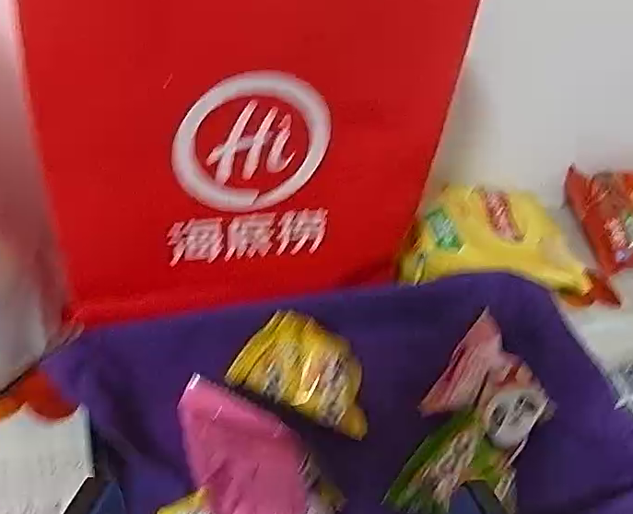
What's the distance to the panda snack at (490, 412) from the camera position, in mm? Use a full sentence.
From the lens, the panda snack at (490, 412) is about 326 mm away.
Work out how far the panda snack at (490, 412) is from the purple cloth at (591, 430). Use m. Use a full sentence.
The distance separating the panda snack at (490, 412) and the purple cloth at (591, 430) is roughly 0.085 m.
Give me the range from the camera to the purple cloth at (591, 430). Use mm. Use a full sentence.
Measured from the camera, the purple cloth at (591, 430) is 340 mm away.
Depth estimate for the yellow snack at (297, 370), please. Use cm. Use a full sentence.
Looking through the camera, the yellow snack at (297, 370) is about 33.0 cm away.
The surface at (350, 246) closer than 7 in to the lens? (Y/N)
N.
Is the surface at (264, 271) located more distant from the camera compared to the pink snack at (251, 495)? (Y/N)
Y.
